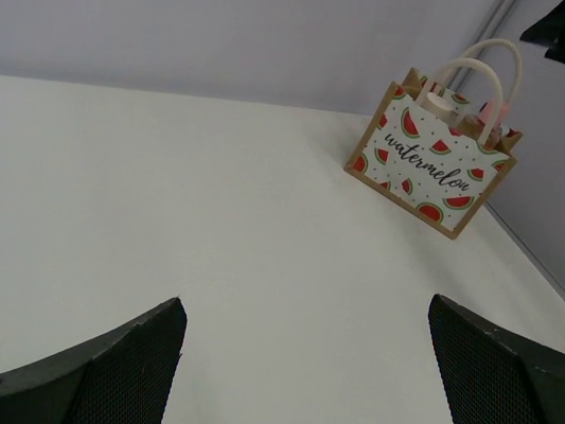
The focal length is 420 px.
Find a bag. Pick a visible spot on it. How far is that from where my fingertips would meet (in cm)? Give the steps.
Where the fingertips would meet: at (305, 307), depth ≈ 14.9 cm
Bag: at (433, 166), depth ≈ 63.3 cm
Ahead = object depth - fingertip depth = 63.3 - 14.9 = 48.4 cm
Right of the fingertips ≈ 18.9 cm
Down from the fingertips ≈ -15.7 cm
Straight-line distance = sqrt(ahead^2 + right^2 + down^2) = sqrt(48.4^2 + 18.9^2 + (-15.7)^2) = 54.3 cm
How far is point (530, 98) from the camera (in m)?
0.793
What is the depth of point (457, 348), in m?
0.119
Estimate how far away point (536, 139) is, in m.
0.792
